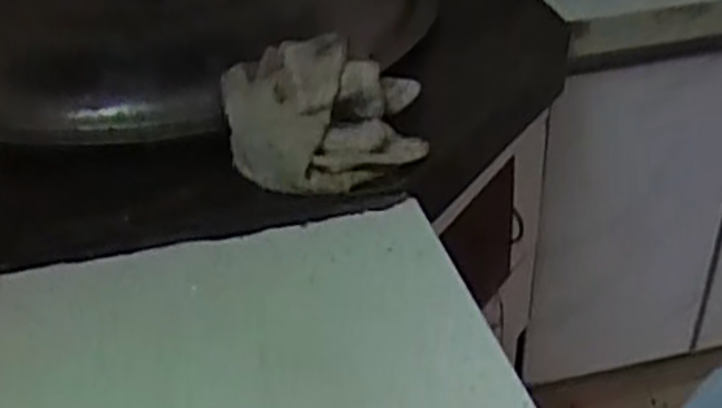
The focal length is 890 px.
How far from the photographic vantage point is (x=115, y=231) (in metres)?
0.876

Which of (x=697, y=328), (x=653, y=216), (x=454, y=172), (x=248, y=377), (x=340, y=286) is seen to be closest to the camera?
(x=248, y=377)

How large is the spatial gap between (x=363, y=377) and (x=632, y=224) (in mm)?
870

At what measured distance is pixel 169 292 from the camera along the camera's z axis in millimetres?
779

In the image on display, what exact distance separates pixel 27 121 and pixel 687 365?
4.234ft

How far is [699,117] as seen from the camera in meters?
1.349

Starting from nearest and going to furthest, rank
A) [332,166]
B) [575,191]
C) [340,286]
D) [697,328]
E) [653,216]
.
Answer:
[340,286], [332,166], [575,191], [653,216], [697,328]

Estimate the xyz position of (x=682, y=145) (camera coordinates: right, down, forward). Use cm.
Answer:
(48.5, -8.8, 136.7)

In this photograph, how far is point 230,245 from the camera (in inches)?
32.53

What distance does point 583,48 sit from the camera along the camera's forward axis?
1208mm

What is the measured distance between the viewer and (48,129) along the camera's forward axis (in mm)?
951

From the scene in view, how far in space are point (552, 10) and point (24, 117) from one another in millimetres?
712

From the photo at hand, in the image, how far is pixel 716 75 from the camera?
4.291 feet

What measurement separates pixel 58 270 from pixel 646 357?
1.193 metres

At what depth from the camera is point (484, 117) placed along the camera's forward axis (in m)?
1.095

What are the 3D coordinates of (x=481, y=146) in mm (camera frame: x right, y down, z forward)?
(136, -65, 1023)

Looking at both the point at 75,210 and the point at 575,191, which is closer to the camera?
the point at 75,210

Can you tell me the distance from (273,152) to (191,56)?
236 millimetres

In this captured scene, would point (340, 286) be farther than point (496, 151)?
No

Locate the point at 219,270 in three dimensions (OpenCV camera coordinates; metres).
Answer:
(-0.129, 0.060, 0.798)

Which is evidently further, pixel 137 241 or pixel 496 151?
pixel 496 151

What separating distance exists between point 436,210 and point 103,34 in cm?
47.1

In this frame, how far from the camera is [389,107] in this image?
0.945 metres
